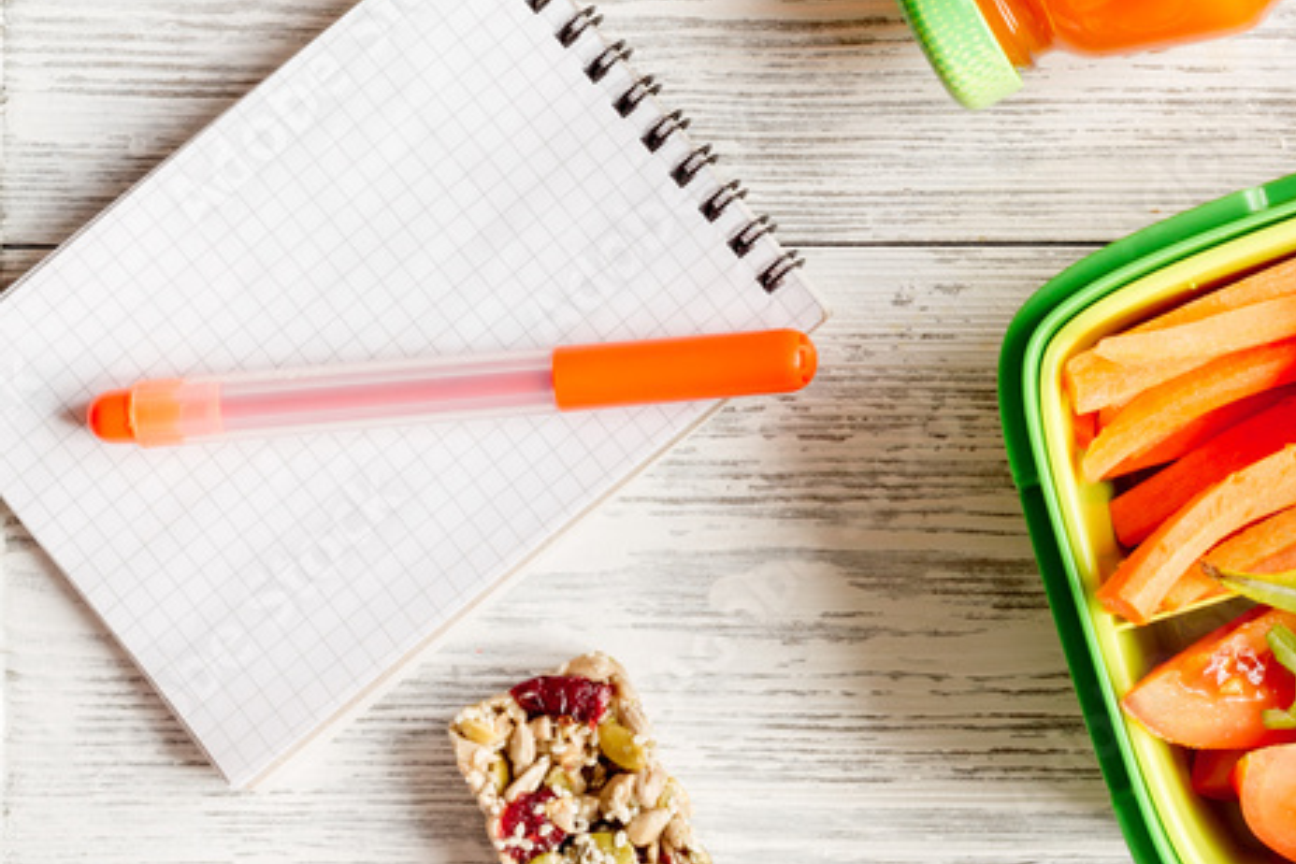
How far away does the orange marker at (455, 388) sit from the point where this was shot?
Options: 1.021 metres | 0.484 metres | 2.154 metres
0.484 metres
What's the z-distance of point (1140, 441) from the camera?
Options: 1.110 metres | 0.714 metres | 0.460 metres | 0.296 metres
0.460 metres
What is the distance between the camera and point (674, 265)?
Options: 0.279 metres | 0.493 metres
0.493 metres
